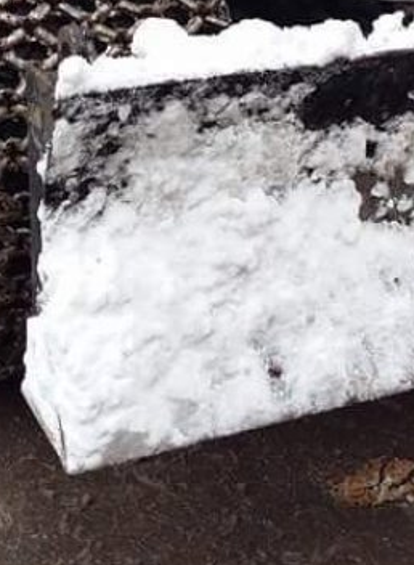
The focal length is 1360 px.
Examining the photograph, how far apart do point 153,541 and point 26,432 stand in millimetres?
543

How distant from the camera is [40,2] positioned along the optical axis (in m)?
2.75

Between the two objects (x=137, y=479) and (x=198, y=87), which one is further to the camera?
(x=137, y=479)

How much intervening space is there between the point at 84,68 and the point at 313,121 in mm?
474

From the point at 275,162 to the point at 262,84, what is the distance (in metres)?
0.16

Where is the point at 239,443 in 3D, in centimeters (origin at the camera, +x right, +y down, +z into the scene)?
(8, 39, 332)

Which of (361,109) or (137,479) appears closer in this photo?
(361,109)

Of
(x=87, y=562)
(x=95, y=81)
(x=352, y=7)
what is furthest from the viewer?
(x=352, y=7)

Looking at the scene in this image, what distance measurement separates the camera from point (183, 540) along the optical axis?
2986 mm

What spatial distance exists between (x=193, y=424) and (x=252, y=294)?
0.86 feet

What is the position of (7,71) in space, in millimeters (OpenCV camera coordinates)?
(-396, -418, 2692)

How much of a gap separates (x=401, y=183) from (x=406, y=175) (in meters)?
0.02

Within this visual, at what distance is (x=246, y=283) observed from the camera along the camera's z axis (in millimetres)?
2510

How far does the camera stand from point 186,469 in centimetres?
322

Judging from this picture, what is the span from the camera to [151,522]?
9.99 ft

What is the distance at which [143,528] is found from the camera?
3023 millimetres

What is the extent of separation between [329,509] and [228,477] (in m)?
0.26

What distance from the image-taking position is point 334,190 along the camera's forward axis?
2.59 meters

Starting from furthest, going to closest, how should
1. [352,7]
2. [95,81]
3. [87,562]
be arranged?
[352,7] → [87,562] → [95,81]

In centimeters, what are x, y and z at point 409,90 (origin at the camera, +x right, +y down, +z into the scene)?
(39, -37, 260)

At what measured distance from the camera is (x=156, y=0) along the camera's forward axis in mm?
2818

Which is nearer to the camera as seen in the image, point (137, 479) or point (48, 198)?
point (48, 198)

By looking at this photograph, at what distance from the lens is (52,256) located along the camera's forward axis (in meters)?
2.40
